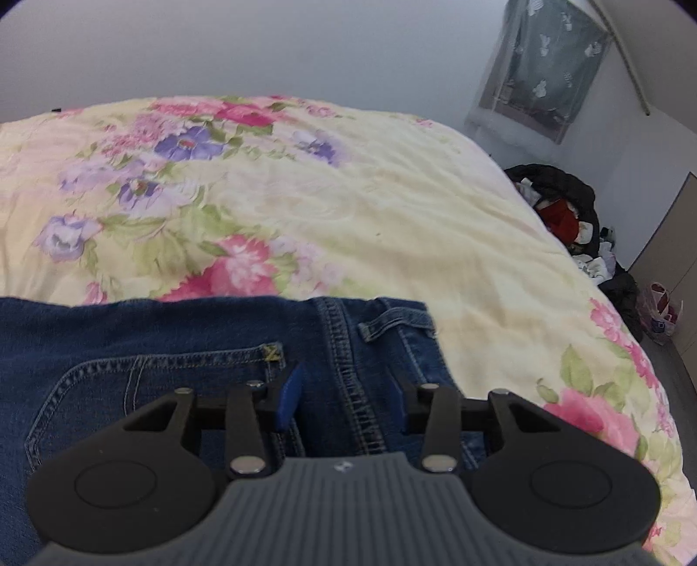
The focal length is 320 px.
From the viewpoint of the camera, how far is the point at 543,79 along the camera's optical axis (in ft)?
4.772

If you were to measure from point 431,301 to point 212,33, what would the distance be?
1.693 m

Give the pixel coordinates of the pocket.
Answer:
(152, 392)

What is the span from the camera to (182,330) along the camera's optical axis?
0.181 metres

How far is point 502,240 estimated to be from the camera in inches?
14.03

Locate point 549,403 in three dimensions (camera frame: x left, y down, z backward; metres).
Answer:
(-0.162, 0.088, -0.211)

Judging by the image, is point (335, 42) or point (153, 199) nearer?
point (153, 199)

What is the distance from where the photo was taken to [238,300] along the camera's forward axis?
201 millimetres

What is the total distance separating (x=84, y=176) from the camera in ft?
0.931

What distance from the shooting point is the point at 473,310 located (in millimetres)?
267

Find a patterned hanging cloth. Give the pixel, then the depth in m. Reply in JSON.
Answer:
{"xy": [544, 65], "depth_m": 1.382}

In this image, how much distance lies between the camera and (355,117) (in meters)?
0.551

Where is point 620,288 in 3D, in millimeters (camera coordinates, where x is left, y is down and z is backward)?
(-1257, -21, -1092)

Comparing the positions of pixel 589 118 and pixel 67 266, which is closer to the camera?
pixel 67 266

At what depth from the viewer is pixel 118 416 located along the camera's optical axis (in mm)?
136

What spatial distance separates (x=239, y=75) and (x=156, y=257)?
156.7cm

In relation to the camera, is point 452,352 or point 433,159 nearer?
point 452,352

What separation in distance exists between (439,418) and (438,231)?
10.54 inches

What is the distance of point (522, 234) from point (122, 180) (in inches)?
19.47
